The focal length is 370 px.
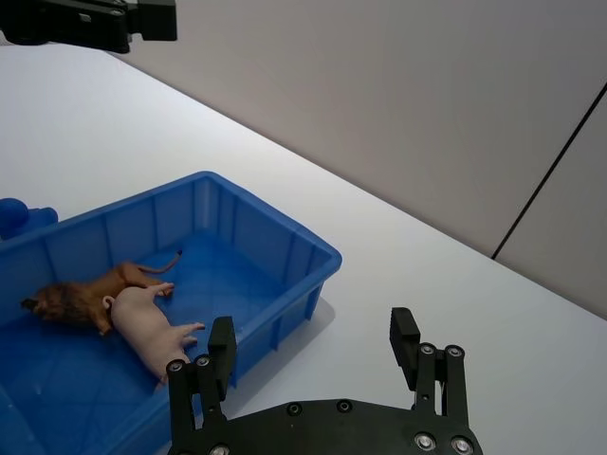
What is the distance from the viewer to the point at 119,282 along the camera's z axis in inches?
11.97

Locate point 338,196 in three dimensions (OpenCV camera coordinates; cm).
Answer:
(5.1, -4.5, 53.1)

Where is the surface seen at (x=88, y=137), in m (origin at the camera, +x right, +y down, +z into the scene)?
(-0.302, -0.128, 0.526)

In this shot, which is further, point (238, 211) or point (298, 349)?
point (238, 211)

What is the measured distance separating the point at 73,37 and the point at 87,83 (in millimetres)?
586

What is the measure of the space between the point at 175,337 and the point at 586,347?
40.3 centimetres

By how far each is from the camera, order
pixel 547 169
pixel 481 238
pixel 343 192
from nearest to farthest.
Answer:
pixel 547 169 → pixel 481 238 → pixel 343 192

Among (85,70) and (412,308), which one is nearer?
(412,308)

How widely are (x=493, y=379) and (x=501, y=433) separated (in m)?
0.049

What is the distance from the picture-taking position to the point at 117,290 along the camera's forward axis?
0.299m

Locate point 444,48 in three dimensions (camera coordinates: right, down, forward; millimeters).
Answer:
(164, -207, 427)

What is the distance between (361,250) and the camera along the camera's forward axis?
1.459 ft

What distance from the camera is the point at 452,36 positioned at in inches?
16.44

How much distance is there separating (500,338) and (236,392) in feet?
0.870

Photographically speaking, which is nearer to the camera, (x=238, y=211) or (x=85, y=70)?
(x=238, y=211)

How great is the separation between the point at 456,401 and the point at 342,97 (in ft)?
1.549

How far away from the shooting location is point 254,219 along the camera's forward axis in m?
0.358

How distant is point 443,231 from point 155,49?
25.61 inches

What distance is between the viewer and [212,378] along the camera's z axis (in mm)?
139

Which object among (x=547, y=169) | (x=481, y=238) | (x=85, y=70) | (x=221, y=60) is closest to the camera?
(x=547, y=169)

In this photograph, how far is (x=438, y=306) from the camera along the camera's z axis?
0.393 metres

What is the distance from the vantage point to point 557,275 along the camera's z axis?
1.456 feet

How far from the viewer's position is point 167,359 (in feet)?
0.872
